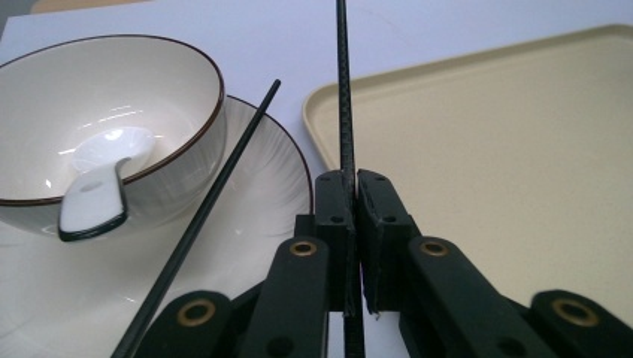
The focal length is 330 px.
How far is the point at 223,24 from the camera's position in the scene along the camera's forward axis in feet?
1.072

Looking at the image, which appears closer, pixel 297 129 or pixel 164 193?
pixel 164 193

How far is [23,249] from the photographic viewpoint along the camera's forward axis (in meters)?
0.169

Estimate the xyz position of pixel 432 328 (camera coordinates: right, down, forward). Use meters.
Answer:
(0.022, 0.029, 0.062)

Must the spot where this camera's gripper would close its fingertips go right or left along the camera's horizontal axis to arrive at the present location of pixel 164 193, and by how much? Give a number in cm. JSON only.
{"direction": "left", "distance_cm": 7.2}

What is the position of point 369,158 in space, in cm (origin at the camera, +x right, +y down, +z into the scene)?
(3.6, -1.4, 22.2)

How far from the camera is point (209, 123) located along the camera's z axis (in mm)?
139

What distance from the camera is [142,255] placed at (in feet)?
0.556

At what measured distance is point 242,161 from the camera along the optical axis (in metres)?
0.207

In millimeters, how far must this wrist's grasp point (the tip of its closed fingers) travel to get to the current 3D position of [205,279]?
93

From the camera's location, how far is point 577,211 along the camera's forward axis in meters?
0.203

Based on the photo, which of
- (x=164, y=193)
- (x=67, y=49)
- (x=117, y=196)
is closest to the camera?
(x=117, y=196)

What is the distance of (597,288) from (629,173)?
0.104 m

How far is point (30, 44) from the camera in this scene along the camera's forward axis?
0.962 feet

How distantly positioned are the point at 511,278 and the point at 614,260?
2.56 inches

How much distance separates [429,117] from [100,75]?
21.9cm

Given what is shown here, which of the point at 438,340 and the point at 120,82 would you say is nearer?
the point at 438,340

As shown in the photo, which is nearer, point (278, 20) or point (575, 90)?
point (575, 90)

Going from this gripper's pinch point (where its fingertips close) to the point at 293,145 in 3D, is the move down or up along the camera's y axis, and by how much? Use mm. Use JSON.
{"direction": "up", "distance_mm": 27}

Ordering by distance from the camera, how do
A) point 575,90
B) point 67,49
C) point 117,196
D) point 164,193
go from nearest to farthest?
point 117,196 < point 164,193 < point 67,49 < point 575,90

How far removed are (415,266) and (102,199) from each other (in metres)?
0.090

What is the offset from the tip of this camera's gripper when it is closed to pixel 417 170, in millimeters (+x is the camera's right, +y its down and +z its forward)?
(58, -13, 104)

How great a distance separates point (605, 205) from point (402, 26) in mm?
241

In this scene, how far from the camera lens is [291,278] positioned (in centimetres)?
6.2

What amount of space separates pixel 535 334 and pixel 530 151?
22.6 cm

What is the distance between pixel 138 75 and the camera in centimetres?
18.5

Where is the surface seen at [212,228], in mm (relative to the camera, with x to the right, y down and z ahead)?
(-58, 28, 181)
